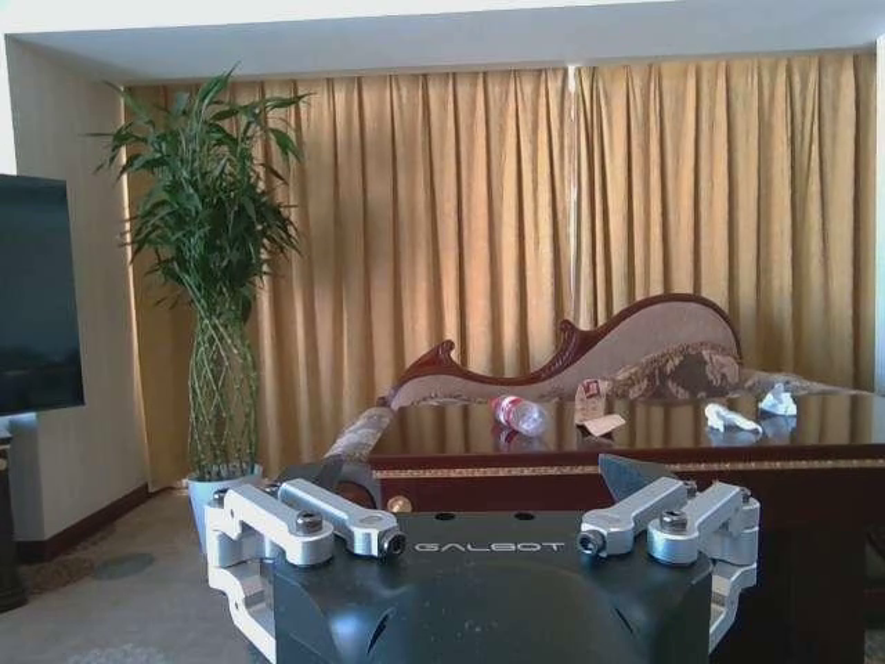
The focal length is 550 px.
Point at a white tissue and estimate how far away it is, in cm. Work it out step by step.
Position in the image: (779, 401)
Edge pixels: (768, 393), (793, 416)
Size in pixels = sqrt((793 - 768)^2 + (416 - 393)^2) = 34 px
Physical size: about 6.9 cm
Distance from the camera = focal length * physical size / size in pixels = 550 * 6.9 / 34 = 111.6 cm
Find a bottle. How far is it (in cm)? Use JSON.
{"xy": [517, 414], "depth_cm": 108.9}
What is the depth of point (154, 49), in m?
2.463
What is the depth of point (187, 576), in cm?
222.1
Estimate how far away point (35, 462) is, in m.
2.389
